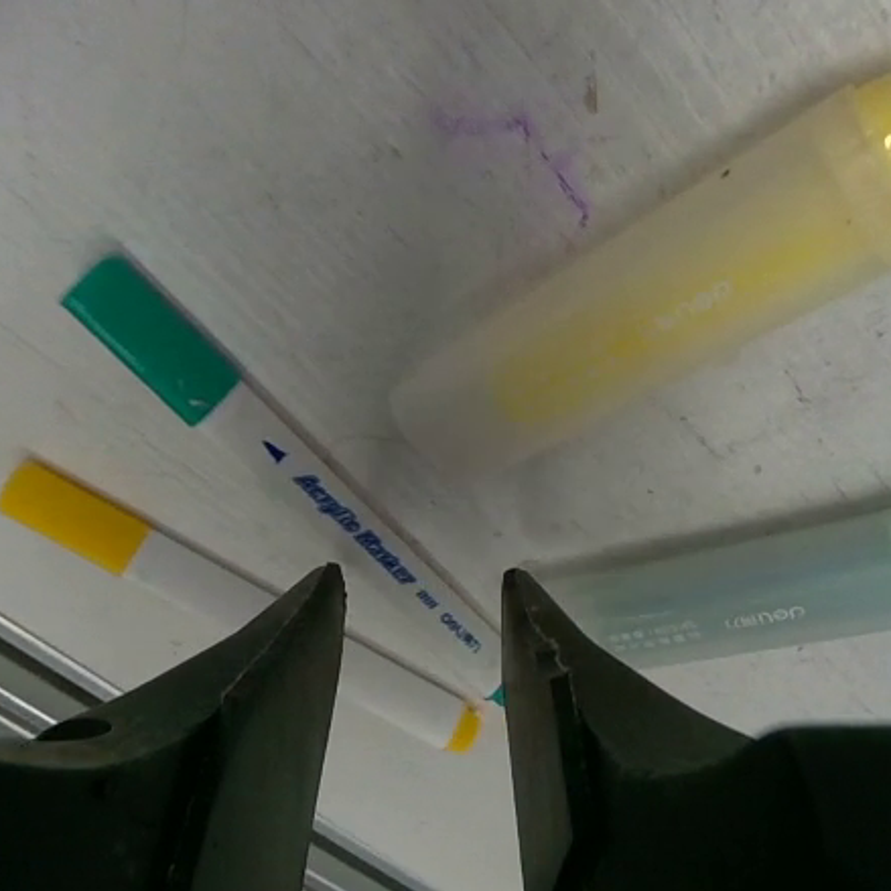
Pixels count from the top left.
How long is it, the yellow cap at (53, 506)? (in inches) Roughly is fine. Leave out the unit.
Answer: 1
